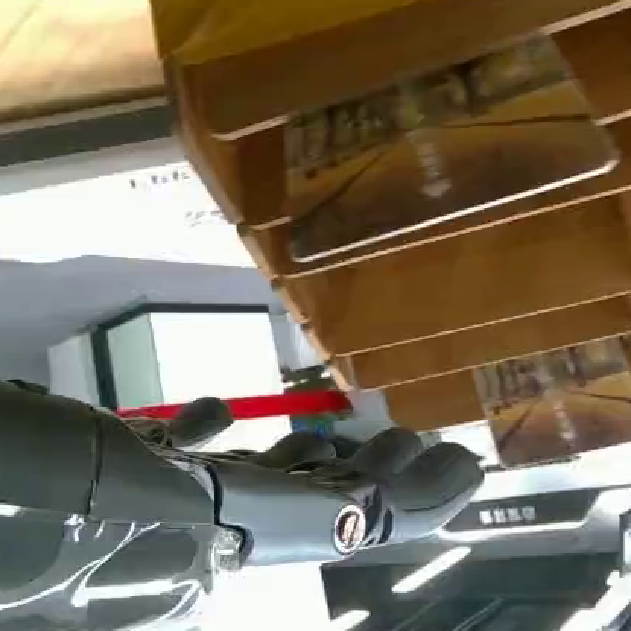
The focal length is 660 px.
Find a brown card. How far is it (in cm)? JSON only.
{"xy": [478, 136], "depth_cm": 11.7}
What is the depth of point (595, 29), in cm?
14.8
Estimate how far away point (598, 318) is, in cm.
22.4
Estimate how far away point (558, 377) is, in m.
0.249
